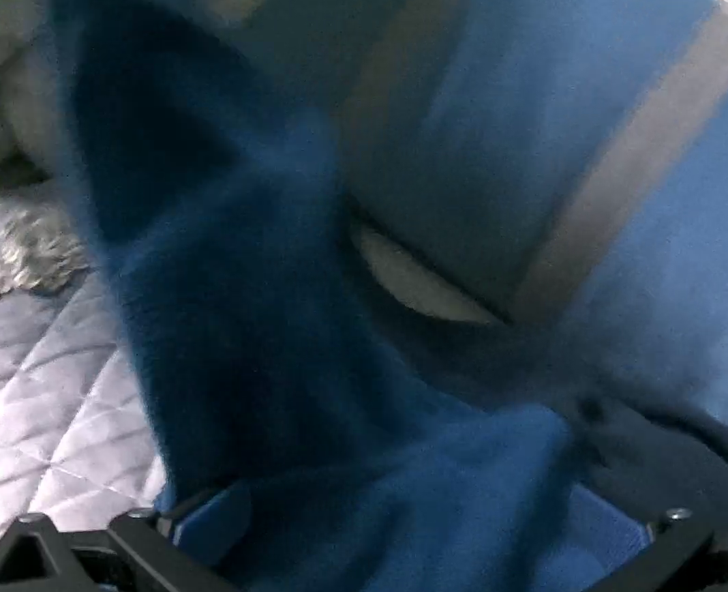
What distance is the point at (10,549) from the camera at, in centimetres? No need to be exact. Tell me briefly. The point at (10,549) is at a depth of 7 centimetres.
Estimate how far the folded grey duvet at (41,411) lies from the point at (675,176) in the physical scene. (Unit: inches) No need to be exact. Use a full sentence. A straight line from the point at (675,176) to the folded grey duvet at (41,411) would be 14 inches long.
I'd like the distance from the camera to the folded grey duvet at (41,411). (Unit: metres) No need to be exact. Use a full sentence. Seen from the camera, the folded grey duvet at (41,411) lies at a depth of 0.18 metres.
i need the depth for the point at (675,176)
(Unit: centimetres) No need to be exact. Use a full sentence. The range from the camera to the point at (675,176) is 26 centimetres.
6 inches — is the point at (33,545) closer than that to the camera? Yes.
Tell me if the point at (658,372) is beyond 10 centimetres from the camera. Yes.
